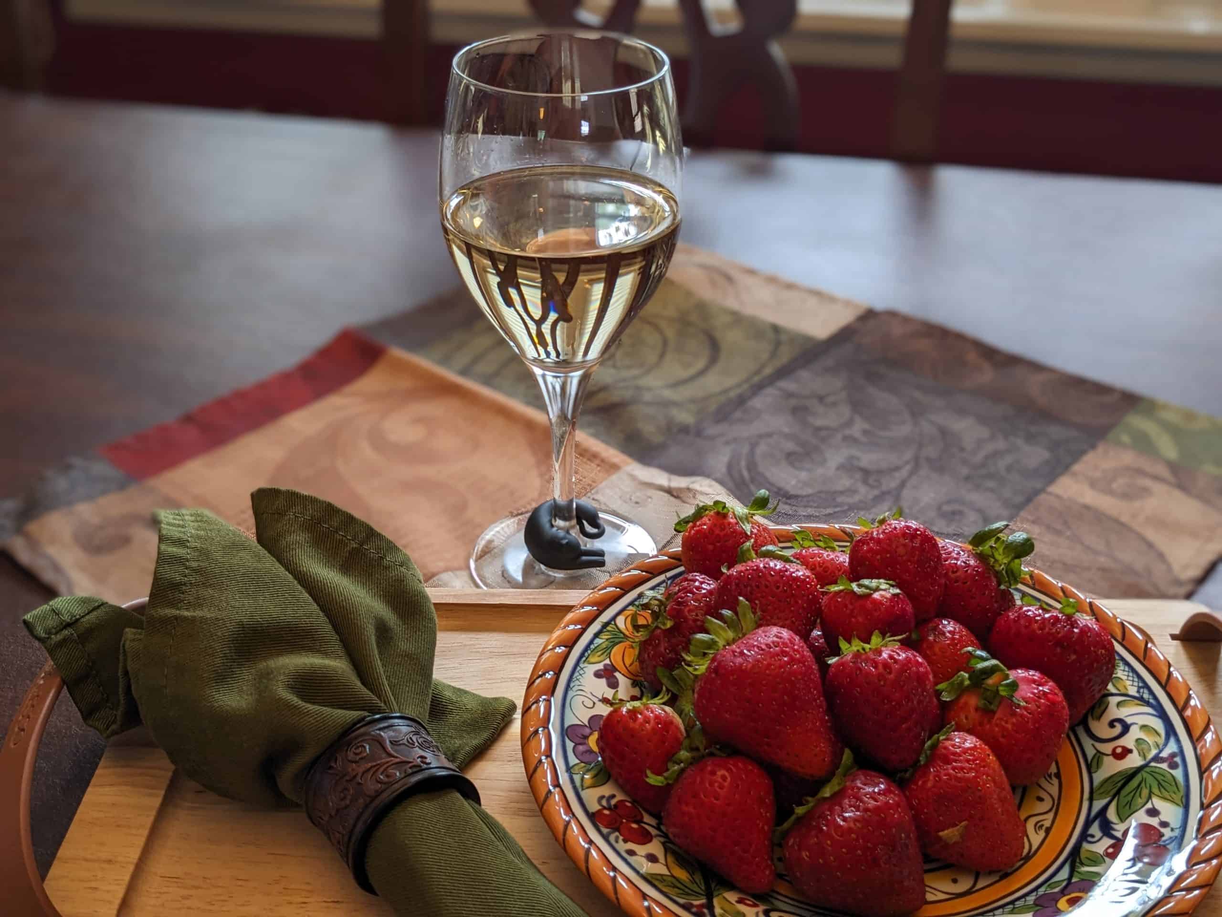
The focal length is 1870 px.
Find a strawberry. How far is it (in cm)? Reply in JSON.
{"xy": [763, 695], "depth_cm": 53.1}
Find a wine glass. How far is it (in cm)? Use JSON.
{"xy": [561, 247], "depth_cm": 62.8}
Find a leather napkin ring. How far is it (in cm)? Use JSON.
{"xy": [374, 782], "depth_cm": 53.6}
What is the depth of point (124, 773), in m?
0.573
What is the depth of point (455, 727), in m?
0.584
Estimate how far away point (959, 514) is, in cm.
71.3
